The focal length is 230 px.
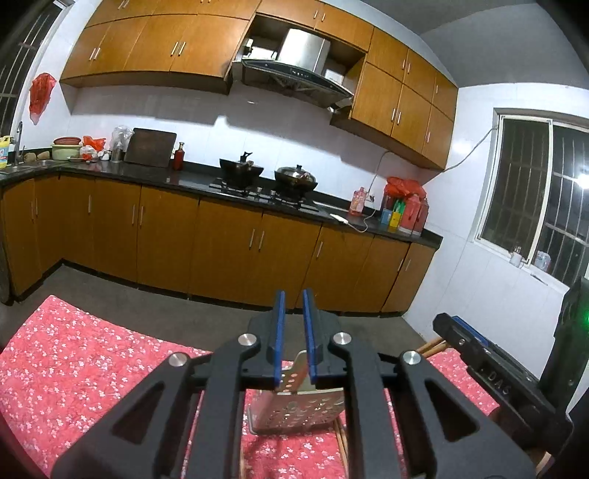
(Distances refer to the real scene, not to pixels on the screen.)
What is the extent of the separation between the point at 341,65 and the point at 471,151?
1.412 metres

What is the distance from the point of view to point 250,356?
0.229 feet

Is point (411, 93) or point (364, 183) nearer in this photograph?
point (411, 93)

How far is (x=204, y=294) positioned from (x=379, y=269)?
1.299 meters

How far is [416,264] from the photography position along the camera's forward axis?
174.7 cm

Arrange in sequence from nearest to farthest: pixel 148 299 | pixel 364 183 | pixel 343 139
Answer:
pixel 148 299 → pixel 343 139 → pixel 364 183

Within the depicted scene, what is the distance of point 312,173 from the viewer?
1.866 m

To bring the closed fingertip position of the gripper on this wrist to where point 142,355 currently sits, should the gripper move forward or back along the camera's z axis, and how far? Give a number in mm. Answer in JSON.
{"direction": "forward", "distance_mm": 162}

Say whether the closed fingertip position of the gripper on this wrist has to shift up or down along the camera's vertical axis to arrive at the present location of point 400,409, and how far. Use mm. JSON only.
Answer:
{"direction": "down", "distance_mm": 20}

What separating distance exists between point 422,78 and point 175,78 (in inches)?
80.74

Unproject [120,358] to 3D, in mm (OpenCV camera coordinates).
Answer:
(-297, 202, 262)

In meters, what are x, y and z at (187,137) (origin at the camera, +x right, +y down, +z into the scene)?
(-0.846, -0.819, 1.530)

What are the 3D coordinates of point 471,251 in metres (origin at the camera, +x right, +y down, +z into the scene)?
(1.437, 0.090, 1.419)

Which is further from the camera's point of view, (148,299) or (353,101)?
(353,101)

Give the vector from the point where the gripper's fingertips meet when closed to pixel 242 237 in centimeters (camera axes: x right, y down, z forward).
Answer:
(-30.8, -5.0, 119.9)

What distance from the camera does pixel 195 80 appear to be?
1197 millimetres

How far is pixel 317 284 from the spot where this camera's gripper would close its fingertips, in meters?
1.477

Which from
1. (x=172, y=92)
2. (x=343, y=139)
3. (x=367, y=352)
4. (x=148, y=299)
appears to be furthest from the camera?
(x=343, y=139)

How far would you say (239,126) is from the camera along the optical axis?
1.604 meters

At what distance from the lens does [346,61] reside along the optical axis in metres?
1.479

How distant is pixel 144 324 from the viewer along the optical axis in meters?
1.038

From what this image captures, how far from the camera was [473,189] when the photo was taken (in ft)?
4.725

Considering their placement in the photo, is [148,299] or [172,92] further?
[172,92]

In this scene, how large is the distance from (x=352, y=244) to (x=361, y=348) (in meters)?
1.495

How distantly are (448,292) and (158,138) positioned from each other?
2.699 meters

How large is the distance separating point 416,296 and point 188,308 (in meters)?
1.948

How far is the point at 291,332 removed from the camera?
141.8 centimetres
